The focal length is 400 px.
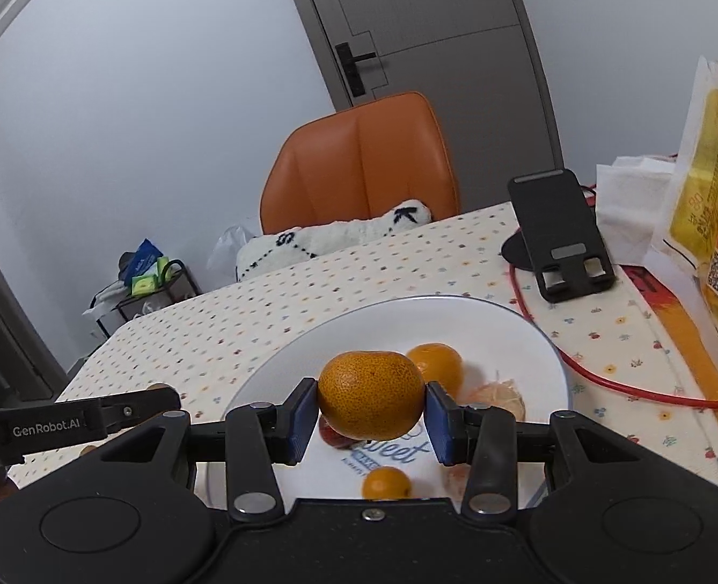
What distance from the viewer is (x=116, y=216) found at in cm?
185.5

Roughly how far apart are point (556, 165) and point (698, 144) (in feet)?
5.205

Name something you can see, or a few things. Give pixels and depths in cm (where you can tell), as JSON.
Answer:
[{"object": "smaller mandarin", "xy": [437, 362], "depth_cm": 22.3}, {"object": "big mandarin", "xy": [371, 393], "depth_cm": 12.6}, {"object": "red cable", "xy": [638, 393]}, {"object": "tiny orange fruit", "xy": [386, 483], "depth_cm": 17.6}, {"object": "black phone stand", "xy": [561, 238], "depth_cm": 29.5}, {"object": "red fruit", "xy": [332, 434]}]

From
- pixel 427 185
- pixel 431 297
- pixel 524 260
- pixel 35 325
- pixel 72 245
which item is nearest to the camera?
pixel 431 297

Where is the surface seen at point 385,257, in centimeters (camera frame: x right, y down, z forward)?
(3.0, -4.0, 46.3)

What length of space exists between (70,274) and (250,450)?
2687 millimetres

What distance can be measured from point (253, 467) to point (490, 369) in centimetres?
19.1

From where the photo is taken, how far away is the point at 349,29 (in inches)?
53.86

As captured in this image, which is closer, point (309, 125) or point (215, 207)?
point (309, 125)

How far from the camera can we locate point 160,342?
0.491m

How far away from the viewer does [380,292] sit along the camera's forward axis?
1.286 ft

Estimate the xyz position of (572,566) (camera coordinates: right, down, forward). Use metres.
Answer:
(0.028, 0.036, 0.038)

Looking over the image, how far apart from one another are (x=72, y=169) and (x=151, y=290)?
0.875 m

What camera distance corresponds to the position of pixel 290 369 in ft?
0.923

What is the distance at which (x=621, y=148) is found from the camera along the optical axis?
0.985 m

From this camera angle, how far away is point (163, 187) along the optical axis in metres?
1.763

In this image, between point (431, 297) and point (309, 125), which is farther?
point (309, 125)

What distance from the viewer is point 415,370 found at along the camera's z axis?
13.5cm
